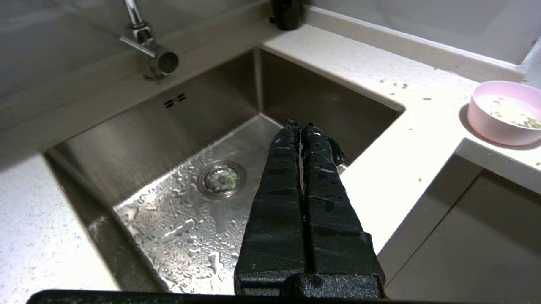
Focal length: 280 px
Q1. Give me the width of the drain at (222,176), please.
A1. ~11.6 centimeters

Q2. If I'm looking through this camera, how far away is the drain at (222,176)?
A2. ~68.6 centimeters

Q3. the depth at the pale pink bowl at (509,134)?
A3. ~40.7 centimeters

